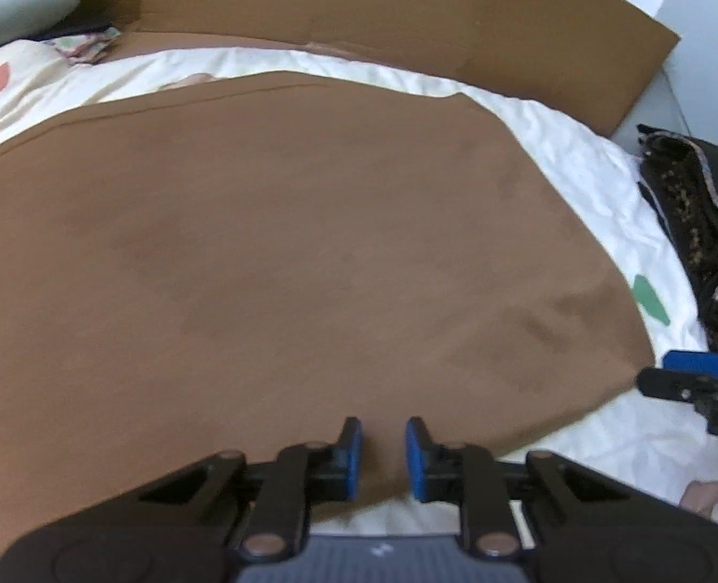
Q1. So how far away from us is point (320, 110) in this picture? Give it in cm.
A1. 31.4 centimeters

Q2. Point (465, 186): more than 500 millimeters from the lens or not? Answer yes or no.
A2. no

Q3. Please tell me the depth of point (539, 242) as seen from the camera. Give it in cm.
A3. 26.5 centimeters

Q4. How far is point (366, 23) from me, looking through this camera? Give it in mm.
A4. 420 millimeters

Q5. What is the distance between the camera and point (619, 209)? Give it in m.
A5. 0.334 meters

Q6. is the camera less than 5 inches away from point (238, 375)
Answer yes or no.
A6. no

